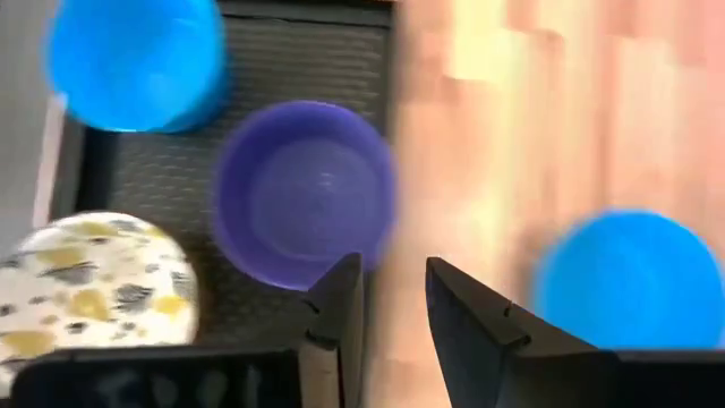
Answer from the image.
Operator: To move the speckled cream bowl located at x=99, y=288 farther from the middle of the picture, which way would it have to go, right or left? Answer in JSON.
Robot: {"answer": "left"}
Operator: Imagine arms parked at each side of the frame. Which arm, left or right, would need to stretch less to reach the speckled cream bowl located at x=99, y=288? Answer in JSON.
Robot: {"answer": "left"}
